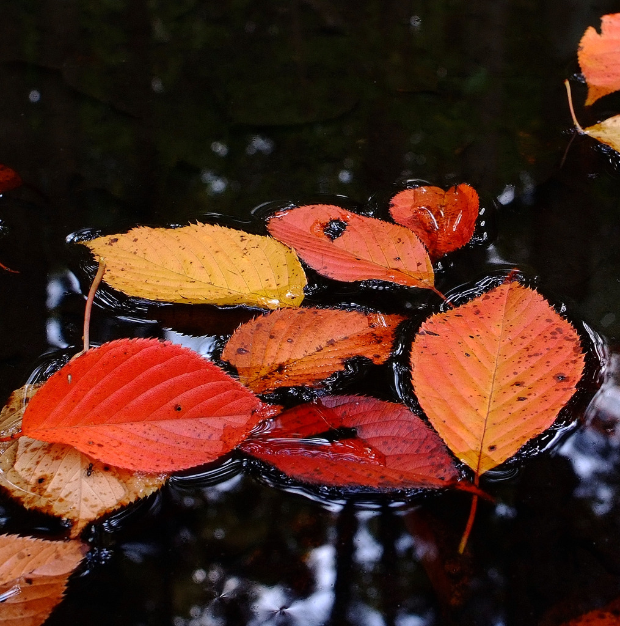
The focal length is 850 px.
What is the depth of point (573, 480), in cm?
28.2
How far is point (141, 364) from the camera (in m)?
0.29
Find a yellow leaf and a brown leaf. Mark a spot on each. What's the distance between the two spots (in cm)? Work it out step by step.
Yellow leaf: pixel (202, 266), depth ≈ 33.6 cm
Brown leaf: pixel (306, 345), depth ≈ 31.0 cm
Gap in the image plane ≈ 5.1 cm
Depth gap = 33.6 − 31.0 = 2.6 cm
Straight-line distance = √(gap in the image plane² + depth gap²) = √(5.1² + 2.6²) = 5.7 cm
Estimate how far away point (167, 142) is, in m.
0.41
